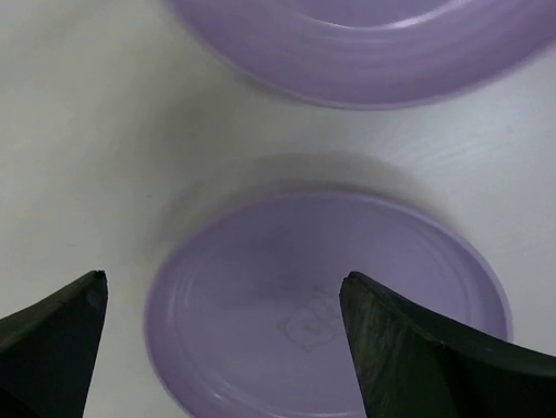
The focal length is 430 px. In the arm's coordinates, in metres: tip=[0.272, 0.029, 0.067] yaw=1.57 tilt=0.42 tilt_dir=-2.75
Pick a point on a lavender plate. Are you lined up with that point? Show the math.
Lavender plate: at (246, 339)
Where the gripper would land: (251, 187)
Gap right in the picture ≈ -0.001 m
Gap up in the picture ≈ -0.102 m
Picture right, in the arm's axes = (cos(yaw), sin(yaw)) = (cos(1.57), sin(1.57)) = (0.001, 1.000)
Picture up, in the arm's axes = (-sin(yaw), cos(yaw)) = (-1.000, 0.001)
Move = gap right · picture right + gap up · picture up = -0.001 · (0.001, 1.000) + (-0.102) · (-1.000, 0.001) = (0.102, -0.001) m
New position = tip + move = (0.272, 0.029) + (0.102, -0.001) = (0.374, 0.028) m
Length of the move = √(0.102² + (-0.001)²) = 0.102 m
Lined up (within 0.02 m)? 0.102 ≥ 0.02, so no
